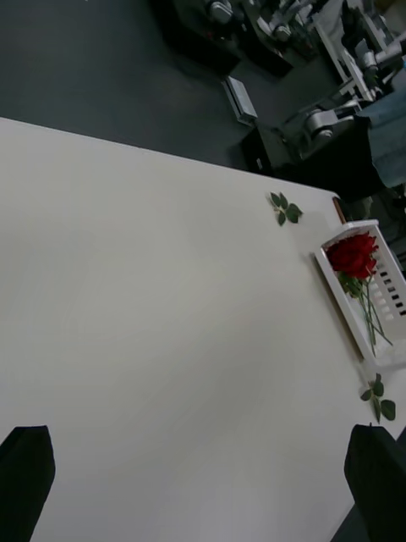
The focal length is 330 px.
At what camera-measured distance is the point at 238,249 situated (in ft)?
2.244

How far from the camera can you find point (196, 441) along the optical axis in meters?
0.445

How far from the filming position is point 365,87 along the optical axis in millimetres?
2631

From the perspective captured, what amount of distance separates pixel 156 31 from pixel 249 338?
8.594 ft

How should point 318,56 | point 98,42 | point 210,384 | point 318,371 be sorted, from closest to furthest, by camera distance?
point 210,384 → point 318,371 → point 98,42 → point 318,56

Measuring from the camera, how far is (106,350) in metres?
0.416

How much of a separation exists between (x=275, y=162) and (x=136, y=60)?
113.0cm

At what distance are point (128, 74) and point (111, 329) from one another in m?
2.002

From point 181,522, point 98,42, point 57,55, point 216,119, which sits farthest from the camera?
point 216,119

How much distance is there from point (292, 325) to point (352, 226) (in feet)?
1.047

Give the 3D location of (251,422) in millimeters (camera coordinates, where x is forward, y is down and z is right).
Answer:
(521, 238, 79)

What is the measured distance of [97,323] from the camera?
422 mm

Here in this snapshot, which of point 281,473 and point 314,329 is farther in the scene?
point 314,329

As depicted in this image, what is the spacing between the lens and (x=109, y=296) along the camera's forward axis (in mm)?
448

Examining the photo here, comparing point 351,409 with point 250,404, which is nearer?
point 250,404

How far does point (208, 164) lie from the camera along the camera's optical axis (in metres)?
0.736

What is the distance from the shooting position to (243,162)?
244.7cm

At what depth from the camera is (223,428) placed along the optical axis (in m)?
0.482

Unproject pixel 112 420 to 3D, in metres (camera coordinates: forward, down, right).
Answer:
(0.386, 0.175, -0.103)

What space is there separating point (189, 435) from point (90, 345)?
0.180 meters

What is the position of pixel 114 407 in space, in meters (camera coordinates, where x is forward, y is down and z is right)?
(0.393, 0.163, -0.103)

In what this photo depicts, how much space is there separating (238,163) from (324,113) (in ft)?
2.084

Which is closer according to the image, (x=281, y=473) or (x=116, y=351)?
(x=116, y=351)
